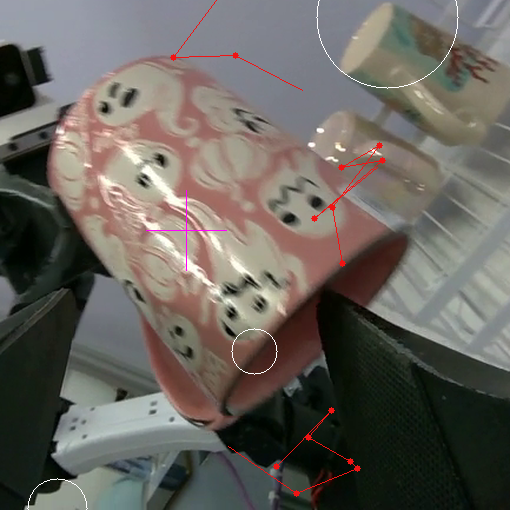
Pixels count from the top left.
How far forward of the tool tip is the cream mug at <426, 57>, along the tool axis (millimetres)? around 302mm
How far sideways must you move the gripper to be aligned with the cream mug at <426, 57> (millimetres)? right: 204mm
